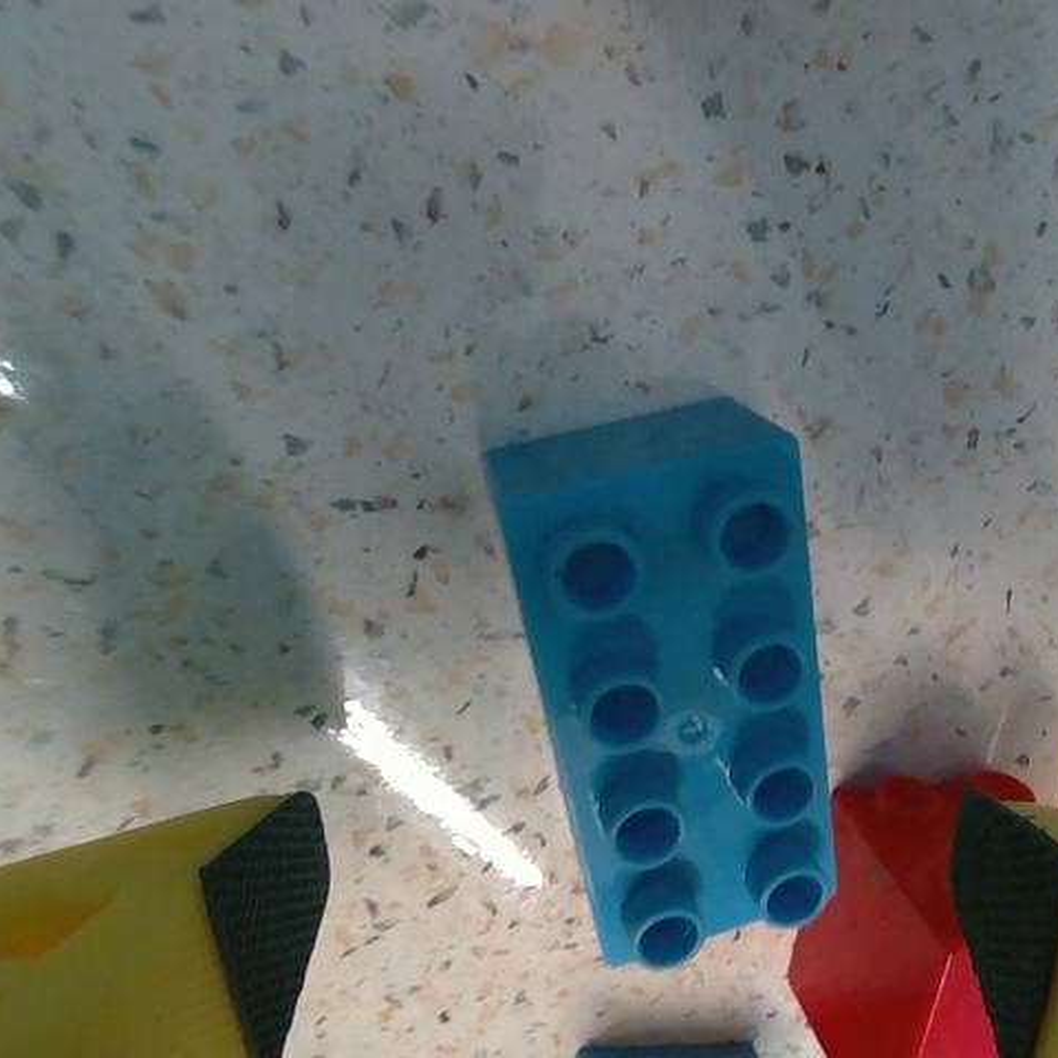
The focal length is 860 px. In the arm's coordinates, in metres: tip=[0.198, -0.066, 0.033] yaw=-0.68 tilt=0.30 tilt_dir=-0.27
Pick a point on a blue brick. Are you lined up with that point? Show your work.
Blue brick: at (655, 534)
Going straight down, the gripper lands at: (636, 834)
Gap right in the image ≈ 0.004 m
Gap up in the image ≈ 0.034 m
Image right, in the arm's axes = (cos(yaw), sin(yaw)) = (cos(-0.68), sin(-0.68)) = (0.778, -0.629)
Image up, in the arm's axes = (-sin(yaw), cos(yaw)) = (0.629, 0.778)
Move = gap right · image right + gap up · image up = 0.004 · (0.778, -0.629) + 0.034 · (0.629, 0.778) = (0.024, 0.024) m
Target = tip + move = (0.198, -0.066) + (0.024, 0.024) = (0.222, -0.042) m
Length of the move = √(0.024² + 0.024²) = 0.034 m
Lined up (within 0.02 m)? 0.034 ≥ 0.02, so no
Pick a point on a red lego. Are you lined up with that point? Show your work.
Red lego: at (884, 986)
Going straight down, the gripper lands at: (636, 834)
Gap right in the image ≈ 0.035 m
Gap up in the image ≈ -0.034 m
Image right, in the arm's axes = (cos(yaw), sin(yaw)) = (cos(-0.68), sin(-0.68)) = (0.778, -0.629)
Image up, in the arm's axes = (-sin(yaw), cos(yaw)) = (0.629, 0.778)
Move = gap right · image right + gap up · image up = 0.035 · (0.778, -0.629) + (-0.034) · (0.629, 0.778) = (0.006, -0.048) m
Target = tip + move = (0.198, -0.066) + (0.006, -0.048) = (0.204, -0.114) m
Length of the move = √(0.006² + (-0.048)²) = 0.048 m
Lined up (within 0.02 m)? 0.048 ≥ 0.02, so no
